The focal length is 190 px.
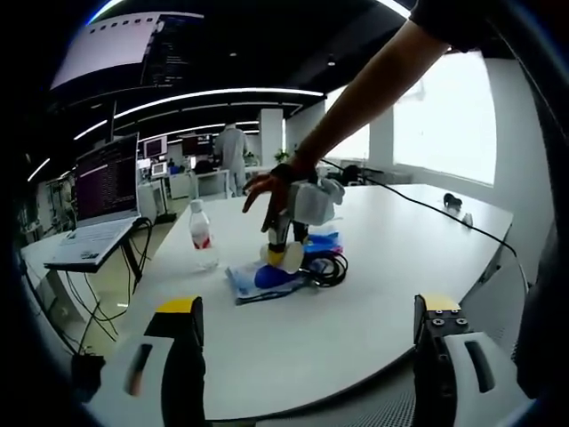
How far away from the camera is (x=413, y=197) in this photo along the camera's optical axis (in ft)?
3.699

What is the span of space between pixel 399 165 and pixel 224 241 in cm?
286.8

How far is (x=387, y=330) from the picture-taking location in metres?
0.254

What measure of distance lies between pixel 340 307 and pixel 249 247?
13.12 inches

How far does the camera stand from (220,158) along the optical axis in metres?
2.488

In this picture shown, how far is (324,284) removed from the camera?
0.377 m

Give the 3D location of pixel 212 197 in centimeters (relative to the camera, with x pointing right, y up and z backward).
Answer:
(-115.4, 28.3, -218.0)

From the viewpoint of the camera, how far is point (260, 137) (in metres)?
5.360

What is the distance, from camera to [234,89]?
125.19 inches

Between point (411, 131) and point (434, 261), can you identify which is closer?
point (434, 261)

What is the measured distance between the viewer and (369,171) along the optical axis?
2768mm

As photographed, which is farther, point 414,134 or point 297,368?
point 414,134

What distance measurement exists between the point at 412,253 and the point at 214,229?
0.694 metres

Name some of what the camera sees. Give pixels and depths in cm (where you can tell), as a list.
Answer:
- clear plastic bottle (203,236)
- tabletop (399,240): 56.5 cm
- laptop (99,218)

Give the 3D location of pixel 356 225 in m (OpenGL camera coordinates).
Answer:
(0.206, -0.024, -0.701)

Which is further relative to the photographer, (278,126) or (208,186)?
(278,126)

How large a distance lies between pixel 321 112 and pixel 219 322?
526.0 cm

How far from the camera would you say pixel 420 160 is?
2265 millimetres
